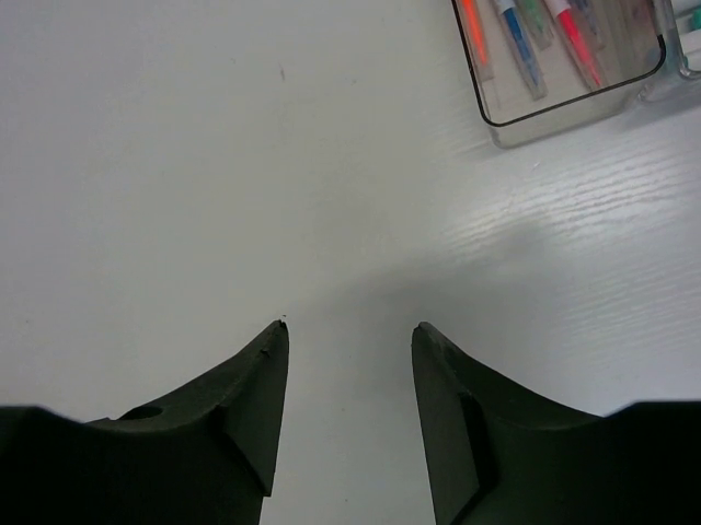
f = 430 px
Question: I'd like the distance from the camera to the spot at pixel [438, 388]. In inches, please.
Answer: 4.0 inches.

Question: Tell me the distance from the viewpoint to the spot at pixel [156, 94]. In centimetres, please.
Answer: 35.2 centimetres.

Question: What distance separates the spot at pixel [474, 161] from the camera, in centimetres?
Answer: 26.8 centimetres.

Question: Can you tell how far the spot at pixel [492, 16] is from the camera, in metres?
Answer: 0.254 metres.

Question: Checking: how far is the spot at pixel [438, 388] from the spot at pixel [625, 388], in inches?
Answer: 7.9 inches.

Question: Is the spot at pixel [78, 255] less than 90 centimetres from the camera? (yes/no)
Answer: Yes.

